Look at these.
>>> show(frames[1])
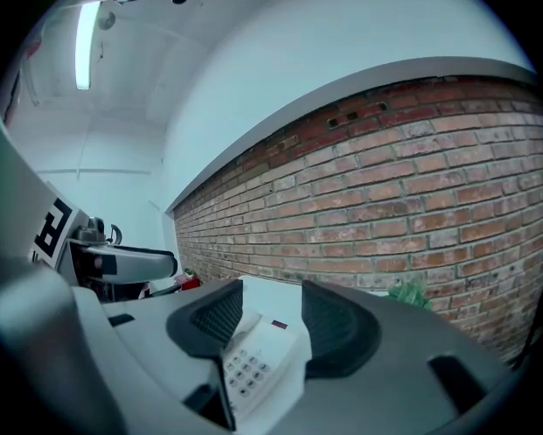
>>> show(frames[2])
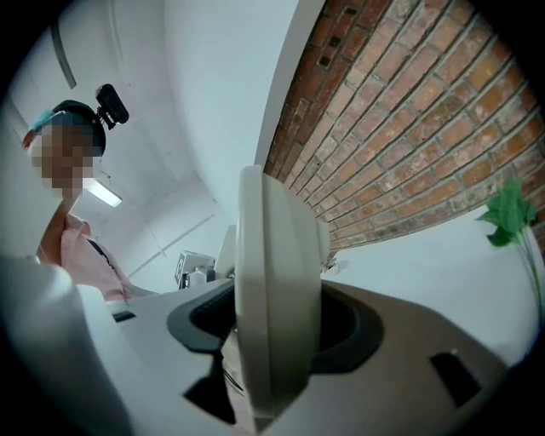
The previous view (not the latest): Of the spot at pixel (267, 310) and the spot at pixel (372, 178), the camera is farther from the spot at pixel (267, 310).
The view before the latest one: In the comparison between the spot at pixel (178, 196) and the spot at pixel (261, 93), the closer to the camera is the spot at pixel (261, 93).
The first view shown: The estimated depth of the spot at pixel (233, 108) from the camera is 52.7cm.
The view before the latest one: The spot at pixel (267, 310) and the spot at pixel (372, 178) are 55.2cm apart.
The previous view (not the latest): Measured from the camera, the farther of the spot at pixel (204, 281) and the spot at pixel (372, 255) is the spot at pixel (204, 281).
